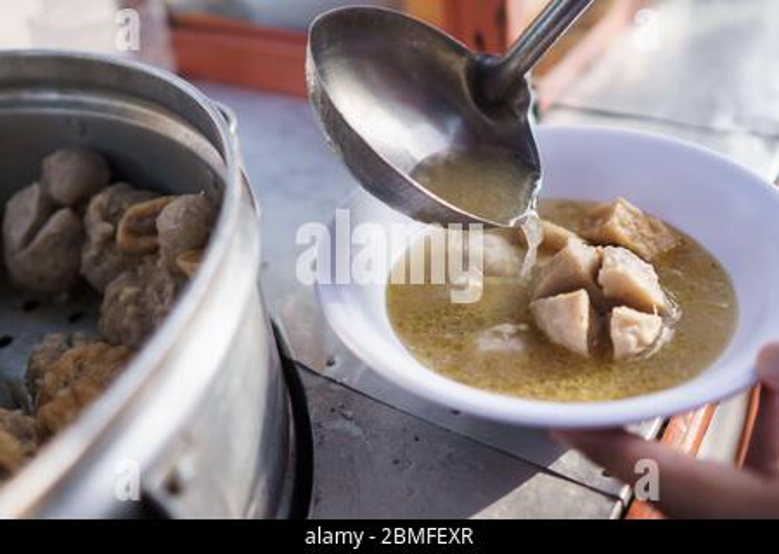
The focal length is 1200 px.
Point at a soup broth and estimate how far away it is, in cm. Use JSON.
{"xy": [549, 360], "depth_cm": 46.3}
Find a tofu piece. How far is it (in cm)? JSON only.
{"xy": [630, 231], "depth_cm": 50.4}
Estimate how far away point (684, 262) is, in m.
0.503
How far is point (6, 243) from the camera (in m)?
0.552
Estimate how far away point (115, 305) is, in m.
0.506
